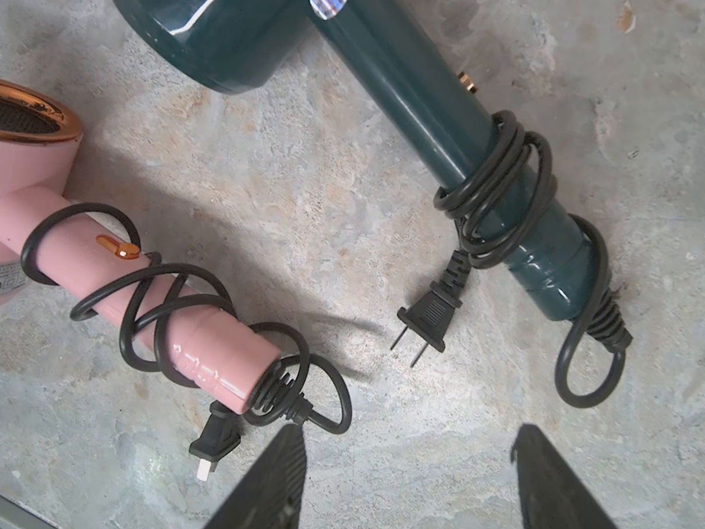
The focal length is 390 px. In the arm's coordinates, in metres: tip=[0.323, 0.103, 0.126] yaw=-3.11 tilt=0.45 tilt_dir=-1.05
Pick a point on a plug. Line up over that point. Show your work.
Plug: pixel (426, 317)
Where the gripper would land: (454, 315)
Gap right in the picture ≈ -0.013 m
Gap up in the picture ≈ -0.002 m
Picture right, in the arm's axes = (cos(yaw), sin(yaw)) = (cos(-3.11), sin(-3.11)) = (-1.000, -0.032)
Picture up, in the arm's axes = (-sin(yaw), cos(yaw)) = (0.032, -1.000)
Move = gap right × picture right + gap up × picture up = -0.013 × (-1.000, -0.032) + (-0.002) × (0.032, -1.000) = (0.013, 0.002) m
Goal = tip + move = (0.323, 0.103) + (0.013, 0.002) = (0.336, 0.105) m
Distance to move = √(0.013² + 0.002²) = 0.013 m
Lined up to begin with (within 0.02 m)? 0.013 < 0.02, so yes
